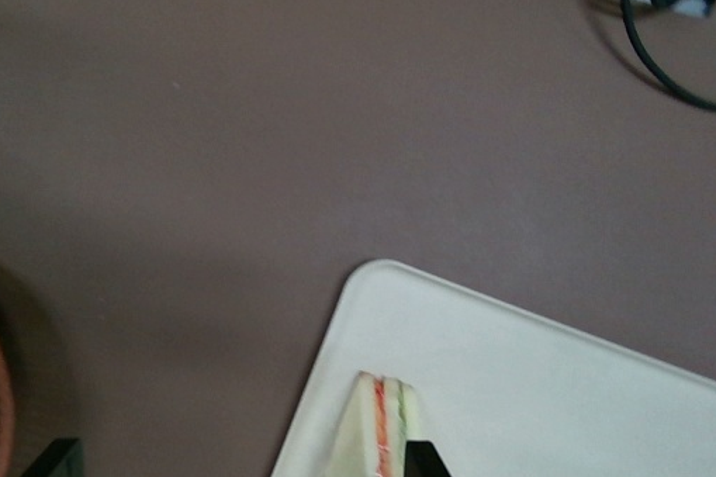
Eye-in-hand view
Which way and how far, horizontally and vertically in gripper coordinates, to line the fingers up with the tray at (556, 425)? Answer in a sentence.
Move the gripper 9.2 inches right and 4.8 inches down.

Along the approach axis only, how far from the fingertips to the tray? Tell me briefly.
Roughly 10.6 inches ahead of the tips.

